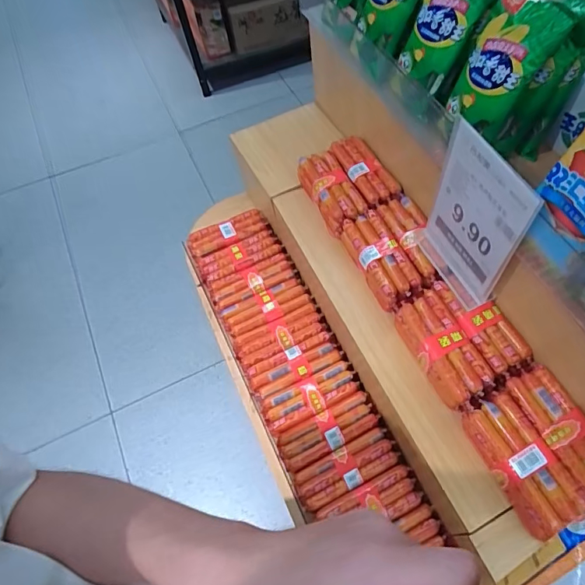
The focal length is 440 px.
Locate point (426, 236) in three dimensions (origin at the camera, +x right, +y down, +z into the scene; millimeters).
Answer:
(212, -89, 678)

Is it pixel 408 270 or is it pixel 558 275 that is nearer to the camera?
pixel 558 275

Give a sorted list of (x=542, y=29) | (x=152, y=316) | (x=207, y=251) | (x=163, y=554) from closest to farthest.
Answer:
(x=163, y=554) < (x=542, y=29) < (x=207, y=251) < (x=152, y=316)

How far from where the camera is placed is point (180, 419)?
165.7 centimetres

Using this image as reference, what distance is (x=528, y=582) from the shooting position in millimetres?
152

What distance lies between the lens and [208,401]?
1662 millimetres

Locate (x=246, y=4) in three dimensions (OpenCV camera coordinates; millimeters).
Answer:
(-246, -1611, 2515)

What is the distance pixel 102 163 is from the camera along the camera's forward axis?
2.506 m

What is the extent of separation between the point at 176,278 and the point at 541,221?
1.909m

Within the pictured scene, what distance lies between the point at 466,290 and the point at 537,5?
0.354 m

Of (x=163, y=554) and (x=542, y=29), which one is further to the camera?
(x=542, y=29)

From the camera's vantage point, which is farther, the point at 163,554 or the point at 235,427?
the point at 235,427

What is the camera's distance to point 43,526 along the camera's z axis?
306mm

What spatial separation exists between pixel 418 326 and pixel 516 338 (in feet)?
0.450

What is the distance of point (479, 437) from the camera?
0.541 meters

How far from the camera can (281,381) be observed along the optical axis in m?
0.786

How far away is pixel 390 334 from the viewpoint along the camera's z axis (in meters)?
0.694

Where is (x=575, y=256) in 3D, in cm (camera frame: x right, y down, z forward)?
(30.2, -3.9, 44.3)

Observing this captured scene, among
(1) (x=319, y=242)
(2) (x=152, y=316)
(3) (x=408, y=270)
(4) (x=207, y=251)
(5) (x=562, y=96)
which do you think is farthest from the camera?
(2) (x=152, y=316)

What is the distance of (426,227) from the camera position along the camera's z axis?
674 millimetres

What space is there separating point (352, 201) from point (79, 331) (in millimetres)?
1682

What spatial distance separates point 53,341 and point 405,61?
6.415 ft

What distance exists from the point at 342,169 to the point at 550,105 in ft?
1.196
